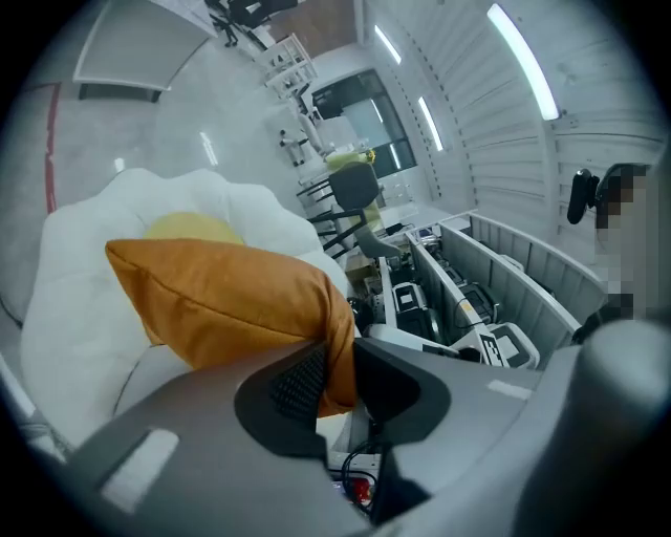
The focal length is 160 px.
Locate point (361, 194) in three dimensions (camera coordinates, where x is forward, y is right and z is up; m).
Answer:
(1.374, 0.227, 0.624)

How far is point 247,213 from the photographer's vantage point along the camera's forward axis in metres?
0.49

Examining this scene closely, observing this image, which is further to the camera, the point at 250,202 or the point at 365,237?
the point at 365,237

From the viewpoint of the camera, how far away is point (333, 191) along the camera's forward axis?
143.4 centimetres

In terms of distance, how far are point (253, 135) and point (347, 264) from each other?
1639 millimetres

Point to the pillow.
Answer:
(221, 299)

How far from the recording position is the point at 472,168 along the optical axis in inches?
87.16

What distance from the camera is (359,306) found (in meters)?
1.22

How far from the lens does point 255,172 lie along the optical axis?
1.02 metres

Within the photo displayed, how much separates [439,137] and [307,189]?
9.853 feet

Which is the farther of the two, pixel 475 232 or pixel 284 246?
pixel 475 232

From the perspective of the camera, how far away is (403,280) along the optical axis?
4.541 ft

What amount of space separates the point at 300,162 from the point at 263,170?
0.91 metres

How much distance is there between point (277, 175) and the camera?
1.31 meters

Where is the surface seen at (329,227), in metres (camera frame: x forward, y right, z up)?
(1.852, -0.080, 0.422)

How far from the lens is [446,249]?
65.73 inches

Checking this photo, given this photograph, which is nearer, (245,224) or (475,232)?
(245,224)

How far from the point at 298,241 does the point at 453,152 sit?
3864 mm
